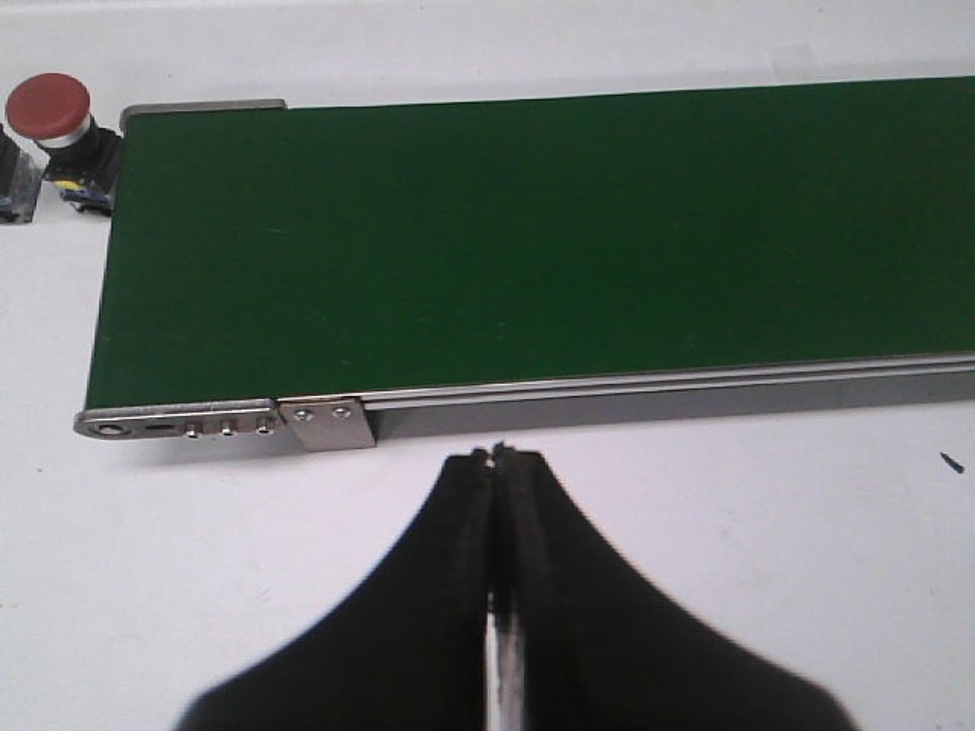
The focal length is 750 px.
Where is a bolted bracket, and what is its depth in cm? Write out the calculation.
Pixel: (326, 425)
Edge pixels: (287, 424), (367, 424)
Size in pixels = 367 - 287 = 80 px
True size ≈ 3.5 cm
Depth = focal length × true size / size in pixels = 750 × 3.5 / 80 = 32.8 cm
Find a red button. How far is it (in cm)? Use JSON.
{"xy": [49, 105], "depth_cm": 35.8}
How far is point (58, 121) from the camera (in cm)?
35.4
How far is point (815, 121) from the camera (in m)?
0.37
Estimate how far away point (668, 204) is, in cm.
35.0
